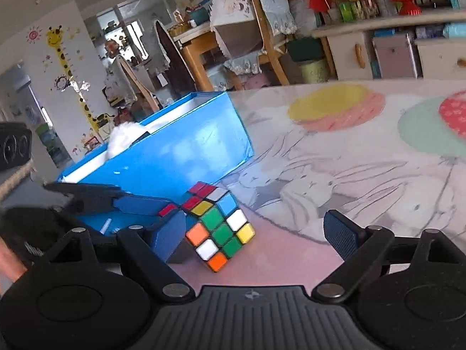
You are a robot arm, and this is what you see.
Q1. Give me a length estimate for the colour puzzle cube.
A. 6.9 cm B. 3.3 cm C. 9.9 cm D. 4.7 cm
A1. A.

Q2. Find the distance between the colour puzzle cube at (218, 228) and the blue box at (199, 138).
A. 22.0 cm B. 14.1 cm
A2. B.

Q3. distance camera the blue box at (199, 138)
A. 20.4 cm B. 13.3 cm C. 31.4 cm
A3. C.

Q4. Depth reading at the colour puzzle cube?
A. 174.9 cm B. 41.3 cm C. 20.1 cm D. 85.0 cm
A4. C.

